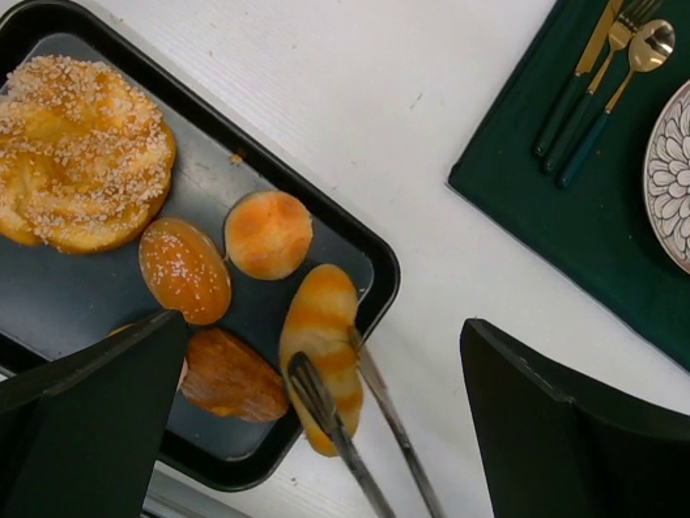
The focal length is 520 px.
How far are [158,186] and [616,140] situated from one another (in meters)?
0.41

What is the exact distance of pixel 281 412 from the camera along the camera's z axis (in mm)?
421

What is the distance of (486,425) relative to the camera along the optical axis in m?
0.12

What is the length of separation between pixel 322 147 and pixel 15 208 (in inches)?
8.75

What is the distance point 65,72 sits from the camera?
0.30m

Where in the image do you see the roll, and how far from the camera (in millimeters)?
(319, 342), 346 millimeters

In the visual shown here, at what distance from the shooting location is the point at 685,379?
1.791 feet

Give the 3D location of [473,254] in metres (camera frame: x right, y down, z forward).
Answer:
(0.116, -0.004, 0.465)

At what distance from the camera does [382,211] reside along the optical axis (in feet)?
1.44

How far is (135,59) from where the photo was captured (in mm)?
362

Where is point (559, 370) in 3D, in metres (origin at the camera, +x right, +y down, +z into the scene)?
(0.042, 0.022, 0.100)

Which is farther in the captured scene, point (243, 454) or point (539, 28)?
point (539, 28)

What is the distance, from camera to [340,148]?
1.389 feet

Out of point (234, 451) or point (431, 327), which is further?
point (431, 327)

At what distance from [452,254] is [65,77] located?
0.32 metres

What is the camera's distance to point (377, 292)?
0.44m

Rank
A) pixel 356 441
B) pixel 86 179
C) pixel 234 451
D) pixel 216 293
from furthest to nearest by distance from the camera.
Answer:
pixel 356 441 → pixel 234 451 → pixel 216 293 → pixel 86 179

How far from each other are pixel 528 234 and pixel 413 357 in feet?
0.50
